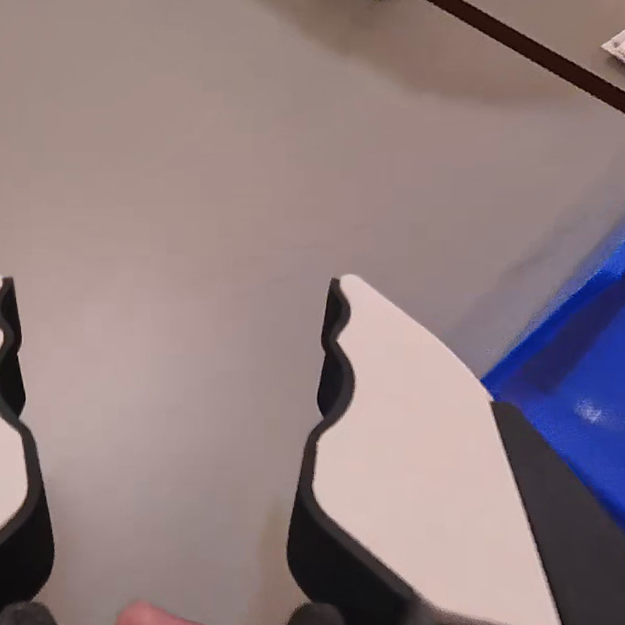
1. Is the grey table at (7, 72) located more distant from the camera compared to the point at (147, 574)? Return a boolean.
true
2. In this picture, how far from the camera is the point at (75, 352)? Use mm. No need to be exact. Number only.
214
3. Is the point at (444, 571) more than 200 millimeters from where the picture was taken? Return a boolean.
false
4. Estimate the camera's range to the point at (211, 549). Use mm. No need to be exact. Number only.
198
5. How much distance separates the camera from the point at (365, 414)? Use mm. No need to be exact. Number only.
91
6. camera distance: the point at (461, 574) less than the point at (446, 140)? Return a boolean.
true
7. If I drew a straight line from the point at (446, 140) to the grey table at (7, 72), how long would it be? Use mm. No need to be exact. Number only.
241
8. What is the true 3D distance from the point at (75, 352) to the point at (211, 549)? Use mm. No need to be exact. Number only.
91
